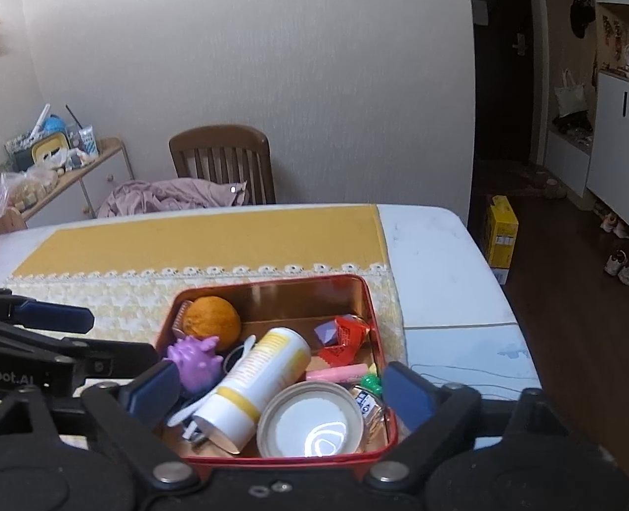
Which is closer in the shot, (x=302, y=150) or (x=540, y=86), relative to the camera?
(x=302, y=150)

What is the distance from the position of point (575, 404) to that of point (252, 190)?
1355mm

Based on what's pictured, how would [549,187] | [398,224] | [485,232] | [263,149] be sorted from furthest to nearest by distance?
[549,187], [485,232], [263,149], [398,224]

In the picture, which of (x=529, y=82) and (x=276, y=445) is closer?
(x=276, y=445)

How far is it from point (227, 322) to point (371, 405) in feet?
0.473

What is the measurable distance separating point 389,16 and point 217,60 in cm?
58.0

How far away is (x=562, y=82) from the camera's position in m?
2.106

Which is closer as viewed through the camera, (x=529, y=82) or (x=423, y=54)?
(x=423, y=54)

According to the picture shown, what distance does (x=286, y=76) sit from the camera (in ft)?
3.655

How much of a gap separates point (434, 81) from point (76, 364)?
125.5 centimetres

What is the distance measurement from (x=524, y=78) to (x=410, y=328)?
114.37 inches

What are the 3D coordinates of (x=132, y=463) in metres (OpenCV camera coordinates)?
(-0.032, 0.037, 0.052)

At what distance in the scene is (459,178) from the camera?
126.8 cm

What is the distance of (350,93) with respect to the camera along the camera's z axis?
113.5 centimetres

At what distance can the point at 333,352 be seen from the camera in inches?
12.18

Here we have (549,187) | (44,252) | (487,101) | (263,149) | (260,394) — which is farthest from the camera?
(487,101)

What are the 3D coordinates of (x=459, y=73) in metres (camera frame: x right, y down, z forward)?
(0.493, -0.611, 1.060)

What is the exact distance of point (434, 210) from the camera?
0.571 m

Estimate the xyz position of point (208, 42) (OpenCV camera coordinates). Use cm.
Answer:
(-33.7, -72.3, 104.9)

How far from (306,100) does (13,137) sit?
107.9cm

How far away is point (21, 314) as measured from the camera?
16.7cm

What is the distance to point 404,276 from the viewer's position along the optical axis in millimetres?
439

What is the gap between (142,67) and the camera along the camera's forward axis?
1089mm
